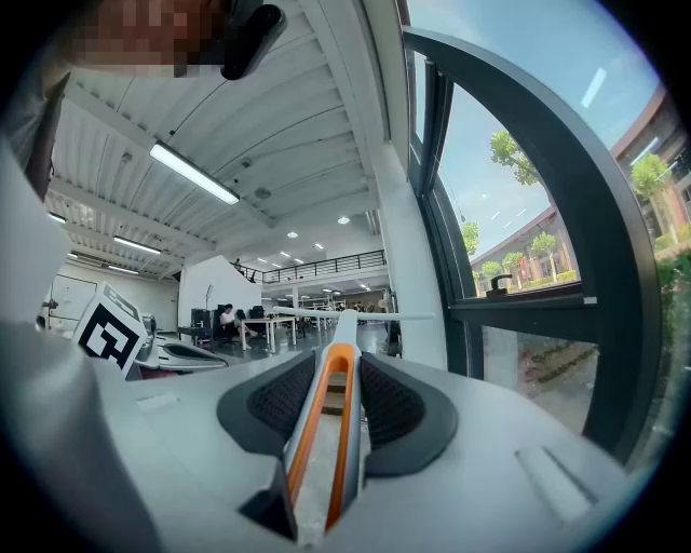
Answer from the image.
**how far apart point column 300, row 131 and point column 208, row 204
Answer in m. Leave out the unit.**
2.0

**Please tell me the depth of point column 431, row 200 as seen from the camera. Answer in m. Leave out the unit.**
1.0

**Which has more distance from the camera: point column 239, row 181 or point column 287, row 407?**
point column 239, row 181

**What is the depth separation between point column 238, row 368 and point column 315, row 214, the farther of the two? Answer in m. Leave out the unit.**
2.7

